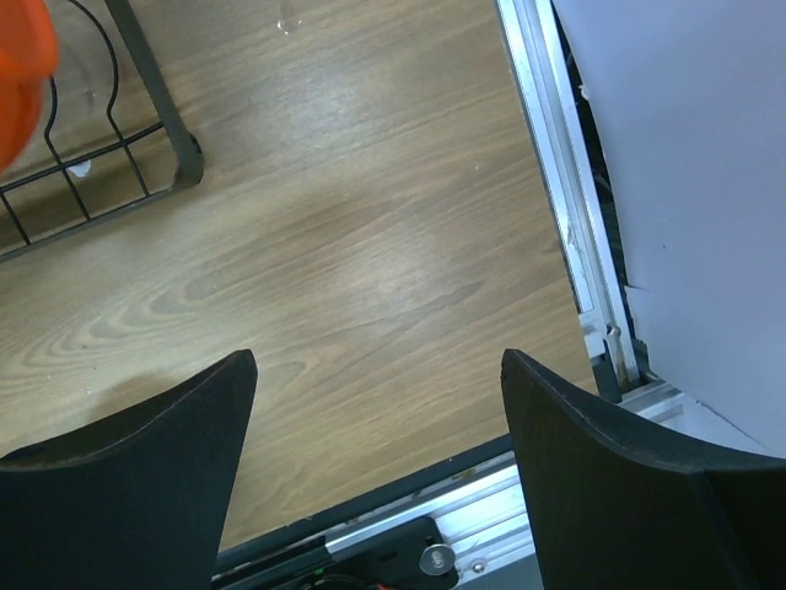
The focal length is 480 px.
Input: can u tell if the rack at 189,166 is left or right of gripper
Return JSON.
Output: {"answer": "left"}
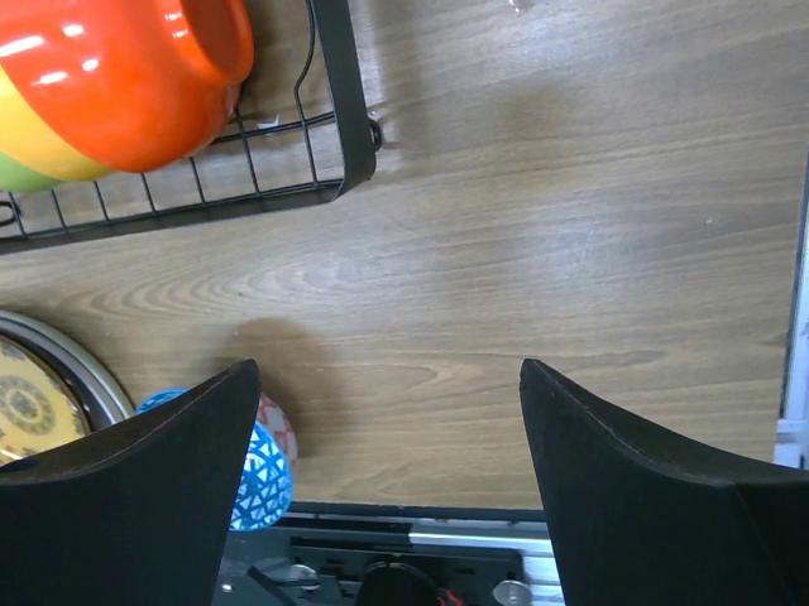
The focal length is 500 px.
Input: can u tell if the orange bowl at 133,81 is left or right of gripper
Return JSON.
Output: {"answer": "left"}
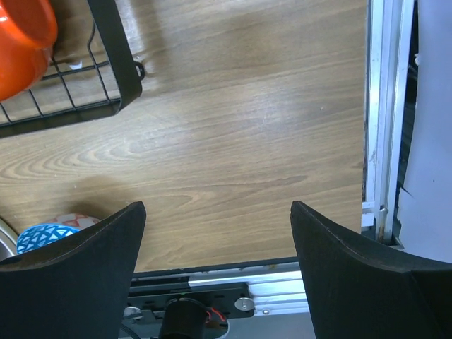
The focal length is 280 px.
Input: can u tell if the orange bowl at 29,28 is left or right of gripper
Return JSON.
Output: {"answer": "left"}
